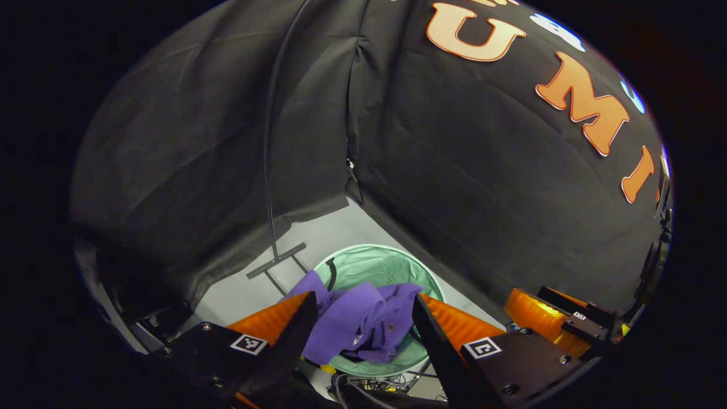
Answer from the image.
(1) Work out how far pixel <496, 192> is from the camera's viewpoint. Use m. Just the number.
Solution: 0.576
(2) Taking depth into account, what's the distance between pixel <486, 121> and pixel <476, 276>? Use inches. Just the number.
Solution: 28.9
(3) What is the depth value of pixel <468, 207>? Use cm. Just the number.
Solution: 67.3
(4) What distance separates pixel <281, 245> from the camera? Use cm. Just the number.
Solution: 71.7
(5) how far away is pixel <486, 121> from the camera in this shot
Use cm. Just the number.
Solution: 49.8
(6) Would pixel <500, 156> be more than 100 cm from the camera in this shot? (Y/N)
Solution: N.
